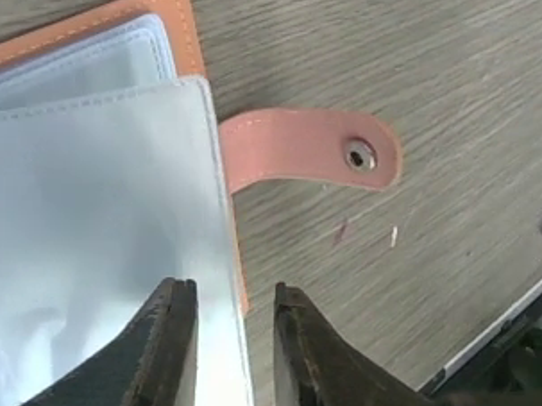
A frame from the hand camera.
distance from camera to the point at (163, 131) ... 17 centimeters
direct distance the point at (487, 27)–the point at (163, 131) ... 16 centimeters
the point at (278, 213) → the point at (183, 294) length ... 9 centimeters
the point at (304, 90) rearward offset from the point at (183, 294) ... 7 centimeters
the point at (154, 120) / the point at (304, 90) distance ... 6 centimeters
the point at (487, 27) range from camera ... 27 centimeters
nearest to cam (the point at (278, 213)|the point at (104, 58)) ... the point at (104, 58)
